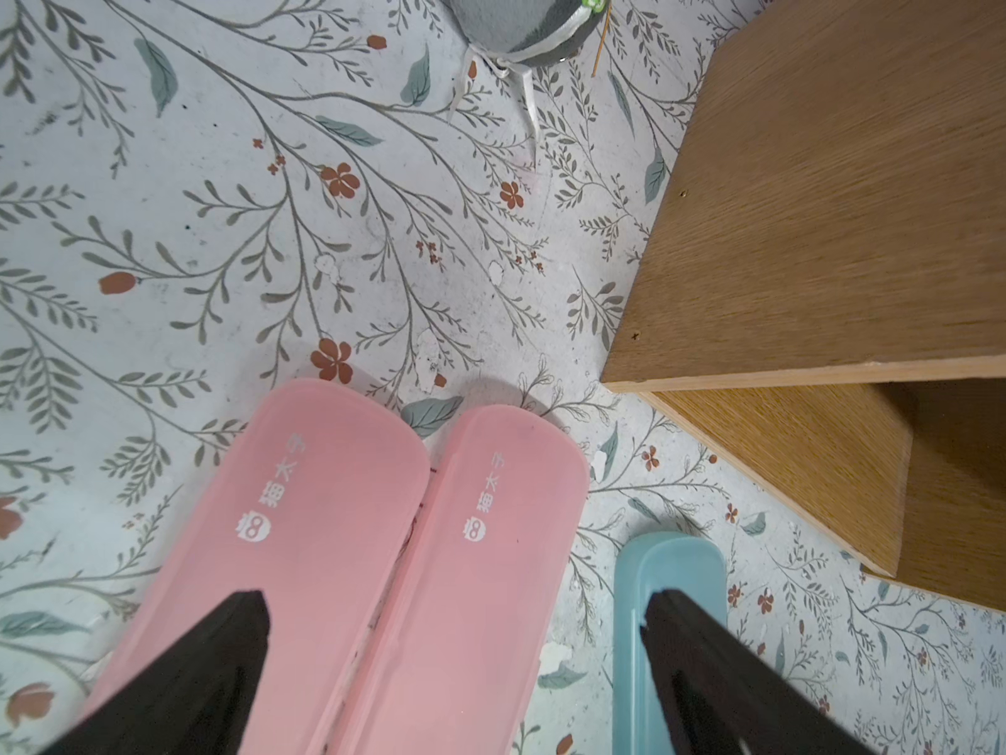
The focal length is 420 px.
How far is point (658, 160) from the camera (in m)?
0.273
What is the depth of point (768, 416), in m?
0.270
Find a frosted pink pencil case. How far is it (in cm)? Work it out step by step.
Position in the image: (297, 528)
Edge pixels: (182, 535), (370, 618)
Span in pixels = sqrt((370 - 182)^2 + (618 - 535)^2) = 206 px
True span: about 7.3 cm
Distance from the camera = focal length * true span / span in pixels = 420 * 7.3 / 206 = 14.9 cm
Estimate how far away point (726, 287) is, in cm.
19.6
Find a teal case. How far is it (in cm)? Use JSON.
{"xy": [662, 559], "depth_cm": 23.6}
